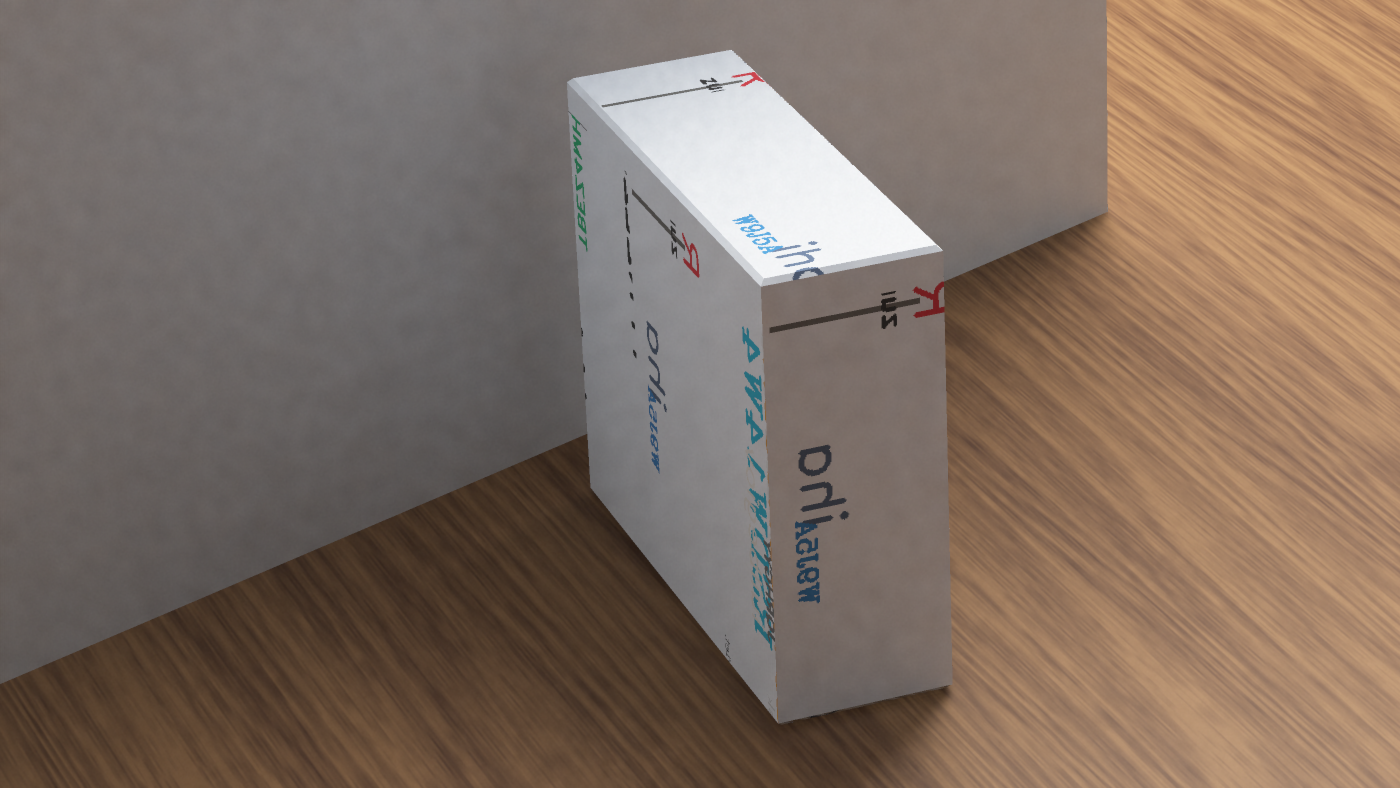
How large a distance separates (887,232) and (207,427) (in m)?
0.12

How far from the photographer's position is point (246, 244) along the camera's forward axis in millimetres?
736

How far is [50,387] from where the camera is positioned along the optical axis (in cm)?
71.9

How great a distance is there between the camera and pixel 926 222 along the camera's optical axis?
83.8 centimetres

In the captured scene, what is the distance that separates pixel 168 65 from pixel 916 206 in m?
0.17

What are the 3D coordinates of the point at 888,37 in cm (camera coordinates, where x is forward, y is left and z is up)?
(81.7, -3.2, 6.0)

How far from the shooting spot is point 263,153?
2.403 ft

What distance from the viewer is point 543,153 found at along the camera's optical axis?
0.77m

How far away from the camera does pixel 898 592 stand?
27.79 inches

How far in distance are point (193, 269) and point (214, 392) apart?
0.070ft

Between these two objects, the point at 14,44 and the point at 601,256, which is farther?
the point at 601,256

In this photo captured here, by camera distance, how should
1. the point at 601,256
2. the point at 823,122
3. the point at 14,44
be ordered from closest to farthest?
the point at 14,44 → the point at 601,256 → the point at 823,122

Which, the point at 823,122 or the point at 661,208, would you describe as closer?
the point at 661,208

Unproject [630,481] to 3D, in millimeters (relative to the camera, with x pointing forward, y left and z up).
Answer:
(756, 11, -14)

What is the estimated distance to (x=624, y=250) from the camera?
2.412 ft

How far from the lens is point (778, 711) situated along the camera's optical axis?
2.319ft

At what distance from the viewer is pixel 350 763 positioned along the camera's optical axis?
2.310 ft

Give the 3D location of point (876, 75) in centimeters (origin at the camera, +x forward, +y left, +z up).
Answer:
(81.8, -3.0, 5.4)

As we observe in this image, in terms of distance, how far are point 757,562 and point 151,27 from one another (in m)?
0.12

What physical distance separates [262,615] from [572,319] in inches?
3.06

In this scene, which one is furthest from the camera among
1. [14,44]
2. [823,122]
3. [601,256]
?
[823,122]

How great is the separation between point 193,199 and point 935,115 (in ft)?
0.52
